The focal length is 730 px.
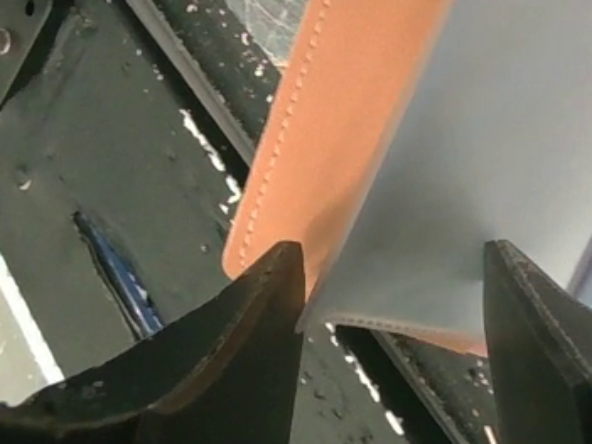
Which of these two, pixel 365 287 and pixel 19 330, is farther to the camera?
pixel 19 330

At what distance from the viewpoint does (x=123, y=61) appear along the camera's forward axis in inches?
10.24

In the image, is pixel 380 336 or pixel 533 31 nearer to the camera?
pixel 533 31

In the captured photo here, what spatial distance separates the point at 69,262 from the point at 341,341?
4.73 inches

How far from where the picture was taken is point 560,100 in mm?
145

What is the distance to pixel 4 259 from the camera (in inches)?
12.21

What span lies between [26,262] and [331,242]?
0.598 feet

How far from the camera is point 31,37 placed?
0.283 m

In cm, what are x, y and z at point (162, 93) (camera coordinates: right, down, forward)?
(-4.3, -4.3, 24.9)

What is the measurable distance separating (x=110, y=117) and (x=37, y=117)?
0.041 metres

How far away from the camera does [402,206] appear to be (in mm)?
149

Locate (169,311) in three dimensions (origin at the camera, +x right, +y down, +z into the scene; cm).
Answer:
(-4.1, 2.9, 25.4)

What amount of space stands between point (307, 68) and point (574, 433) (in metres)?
0.096

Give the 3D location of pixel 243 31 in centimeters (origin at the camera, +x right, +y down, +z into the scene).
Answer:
(-1.7, -6.5, 24.9)

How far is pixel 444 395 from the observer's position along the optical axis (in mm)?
207

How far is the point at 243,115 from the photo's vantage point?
0.253 meters

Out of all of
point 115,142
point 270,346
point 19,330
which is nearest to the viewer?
point 270,346

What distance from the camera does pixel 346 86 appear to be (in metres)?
0.146

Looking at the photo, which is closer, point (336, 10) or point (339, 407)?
point (336, 10)

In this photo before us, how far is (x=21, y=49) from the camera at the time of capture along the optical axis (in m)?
0.287

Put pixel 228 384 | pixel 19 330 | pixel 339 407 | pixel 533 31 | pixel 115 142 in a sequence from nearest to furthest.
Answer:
pixel 228 384 < pixel 533 31 < pixel 339 407 < pixel 115 142 < pixel 19 330

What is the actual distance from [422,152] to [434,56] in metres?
0.020

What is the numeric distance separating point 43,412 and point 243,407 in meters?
0.028
